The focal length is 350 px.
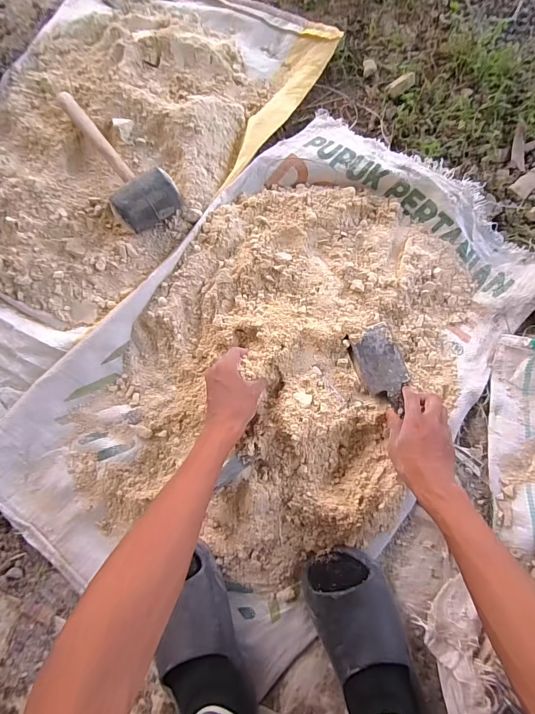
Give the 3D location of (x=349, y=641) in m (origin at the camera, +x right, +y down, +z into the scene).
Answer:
(0.097, 0.337, 0.414)

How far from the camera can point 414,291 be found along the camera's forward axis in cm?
54.0

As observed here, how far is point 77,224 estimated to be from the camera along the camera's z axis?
573 millimetres

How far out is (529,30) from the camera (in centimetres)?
64.4

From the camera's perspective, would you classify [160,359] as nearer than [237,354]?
No

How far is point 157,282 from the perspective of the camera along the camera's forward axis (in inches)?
21.58

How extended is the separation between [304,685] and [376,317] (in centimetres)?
50.5

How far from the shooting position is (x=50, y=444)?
52.8cm

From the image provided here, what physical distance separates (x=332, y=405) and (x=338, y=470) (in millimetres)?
93

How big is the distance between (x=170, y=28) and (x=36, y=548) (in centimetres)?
89.3

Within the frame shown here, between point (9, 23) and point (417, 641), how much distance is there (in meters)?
1.318

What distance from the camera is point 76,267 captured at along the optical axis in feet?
1.875

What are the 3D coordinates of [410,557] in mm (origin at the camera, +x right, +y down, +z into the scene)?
(196, 276, 482)

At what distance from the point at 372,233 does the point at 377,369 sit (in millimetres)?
226

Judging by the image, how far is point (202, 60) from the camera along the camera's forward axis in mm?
630

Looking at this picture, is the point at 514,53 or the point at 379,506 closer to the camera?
the point at 379,506

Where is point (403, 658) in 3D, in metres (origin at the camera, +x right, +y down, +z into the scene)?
(0.166, 0.368, 0.427)

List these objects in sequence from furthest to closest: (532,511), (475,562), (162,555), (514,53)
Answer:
(514,53)
(532,511)
(475,562)
(162,555)

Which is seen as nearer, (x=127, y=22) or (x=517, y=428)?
(x=517, y=428)

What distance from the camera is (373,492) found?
47.0cm

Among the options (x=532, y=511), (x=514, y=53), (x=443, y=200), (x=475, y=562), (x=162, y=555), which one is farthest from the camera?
(x=514, y=53)

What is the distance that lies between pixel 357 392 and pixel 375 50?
0.644m

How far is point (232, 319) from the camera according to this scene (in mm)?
530
